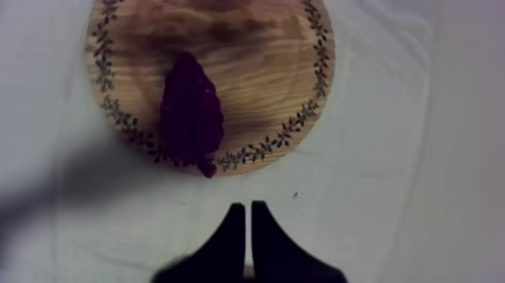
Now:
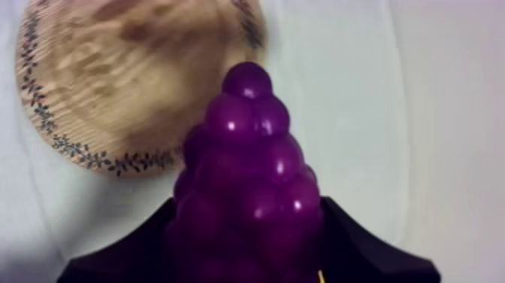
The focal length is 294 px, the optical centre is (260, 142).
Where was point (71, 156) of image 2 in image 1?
[116, 123]
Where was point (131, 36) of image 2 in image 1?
[220, 36]
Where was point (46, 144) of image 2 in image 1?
[92, 99]
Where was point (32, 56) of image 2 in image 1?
[115, 8]
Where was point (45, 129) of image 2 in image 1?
[99, 84]
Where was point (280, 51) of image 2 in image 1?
[335, 106]
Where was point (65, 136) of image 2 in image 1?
[117, 101]
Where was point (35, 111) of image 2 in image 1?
[97, 62]
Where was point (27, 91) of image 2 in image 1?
[96, 39]
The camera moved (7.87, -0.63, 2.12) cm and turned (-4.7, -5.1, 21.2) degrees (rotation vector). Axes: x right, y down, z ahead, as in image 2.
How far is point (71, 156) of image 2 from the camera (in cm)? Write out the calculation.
Same point in image 1: (116, 123)
Lens distortion: too large to triangulate
Depth ≈ 27.1 cm
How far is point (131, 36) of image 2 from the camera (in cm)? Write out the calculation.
Same point in image 1: (220, 36)
Lens distortion: too large to triangulate
Depth ≈ 28.7 cm
